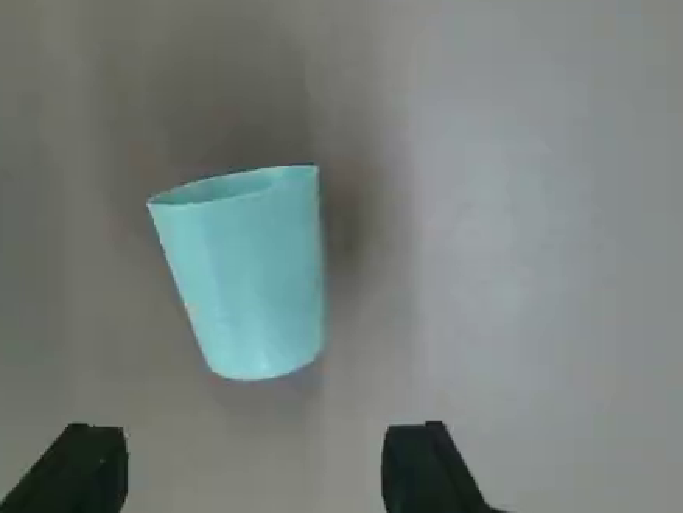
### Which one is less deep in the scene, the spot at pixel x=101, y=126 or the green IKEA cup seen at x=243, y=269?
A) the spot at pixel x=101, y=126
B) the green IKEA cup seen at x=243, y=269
B

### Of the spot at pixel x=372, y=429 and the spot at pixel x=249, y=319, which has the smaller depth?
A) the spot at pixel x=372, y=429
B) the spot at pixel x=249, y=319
B

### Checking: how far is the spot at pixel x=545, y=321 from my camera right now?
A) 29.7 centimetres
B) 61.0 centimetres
A

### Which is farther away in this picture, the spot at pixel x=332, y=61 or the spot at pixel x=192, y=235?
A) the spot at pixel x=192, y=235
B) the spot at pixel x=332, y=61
B

